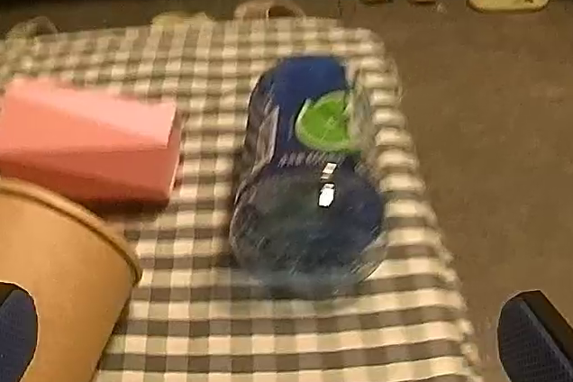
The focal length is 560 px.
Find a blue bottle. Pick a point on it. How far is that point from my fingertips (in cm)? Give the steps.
Where the fingertips would meet: at (275, 283), depth ≈ 12.9 cm
Blue bottle: at (307, 193), depth ≈ 23.7 cm
Forward = object depth - fingertip depth = 23.7 - 12.9 = 10.8 cm
Right of the fingertips ≈ 1.4 cm
Down from the fingertips ≈ -1.0 cm
Total distance = √(forward² + right² + down²) = √(10.8² + 1.4² + (-1.0)²) = 10.9 cm
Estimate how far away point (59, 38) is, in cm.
43.8
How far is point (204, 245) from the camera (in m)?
0.287
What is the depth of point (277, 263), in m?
0.256
